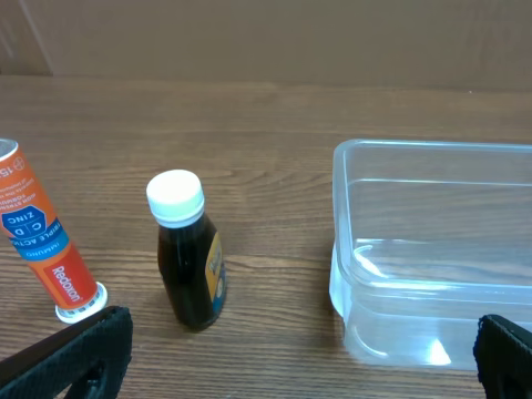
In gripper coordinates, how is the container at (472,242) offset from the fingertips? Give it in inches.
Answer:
right 6, down 4, forward 8
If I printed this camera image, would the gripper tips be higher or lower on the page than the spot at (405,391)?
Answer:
Higher
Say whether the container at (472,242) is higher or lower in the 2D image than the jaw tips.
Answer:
Higher
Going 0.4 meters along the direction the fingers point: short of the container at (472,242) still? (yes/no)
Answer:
No
